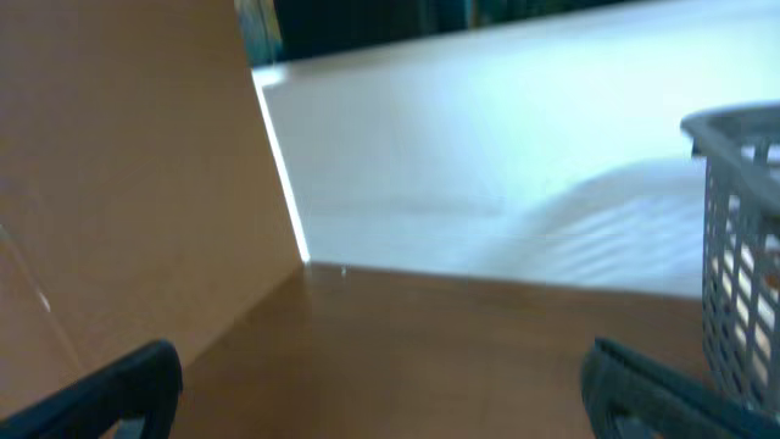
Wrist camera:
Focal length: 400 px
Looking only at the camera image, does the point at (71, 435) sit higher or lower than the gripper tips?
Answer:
Lower
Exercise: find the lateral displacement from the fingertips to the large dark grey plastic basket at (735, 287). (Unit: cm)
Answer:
Right 26.8 cm
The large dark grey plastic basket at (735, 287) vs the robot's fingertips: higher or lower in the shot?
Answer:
Higher
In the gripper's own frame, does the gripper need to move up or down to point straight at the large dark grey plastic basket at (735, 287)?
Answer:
Down
